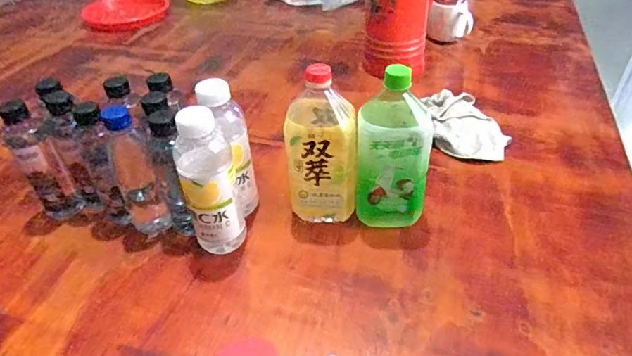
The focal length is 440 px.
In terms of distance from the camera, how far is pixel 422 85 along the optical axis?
920mm

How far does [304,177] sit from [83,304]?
0.308 metres

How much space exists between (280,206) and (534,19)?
91.8cm

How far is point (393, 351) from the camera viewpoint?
47.3cm

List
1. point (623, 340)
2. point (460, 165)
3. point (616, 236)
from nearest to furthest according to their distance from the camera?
point (623, 340), point (616, 236), point (460, 165)

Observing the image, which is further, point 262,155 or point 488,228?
point 262,155

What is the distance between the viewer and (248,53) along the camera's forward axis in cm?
106.3

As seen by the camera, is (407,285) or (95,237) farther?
(95,237)

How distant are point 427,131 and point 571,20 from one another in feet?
2.894

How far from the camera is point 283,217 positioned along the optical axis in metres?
0.632

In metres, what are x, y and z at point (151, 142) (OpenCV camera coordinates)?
(-0.208, -0.045, 0.564)

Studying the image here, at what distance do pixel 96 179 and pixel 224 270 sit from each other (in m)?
0.217

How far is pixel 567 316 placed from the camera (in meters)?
0.493

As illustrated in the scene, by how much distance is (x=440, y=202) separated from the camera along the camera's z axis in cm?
64.0

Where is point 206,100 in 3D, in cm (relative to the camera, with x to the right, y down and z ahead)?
(-13.0, -9.2, 52.6)

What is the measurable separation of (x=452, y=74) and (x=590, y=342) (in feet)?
2.021

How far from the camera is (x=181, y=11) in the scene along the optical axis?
141.1cm

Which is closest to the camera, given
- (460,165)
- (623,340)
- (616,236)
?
(623,340)

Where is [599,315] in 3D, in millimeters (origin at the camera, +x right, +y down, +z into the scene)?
(314, 152, 492)

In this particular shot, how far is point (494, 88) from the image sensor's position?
0.880 m

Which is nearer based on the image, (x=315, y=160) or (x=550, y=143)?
(x=315, y=160)

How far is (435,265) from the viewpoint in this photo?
55.6 centimetres

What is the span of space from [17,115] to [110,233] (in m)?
0.193
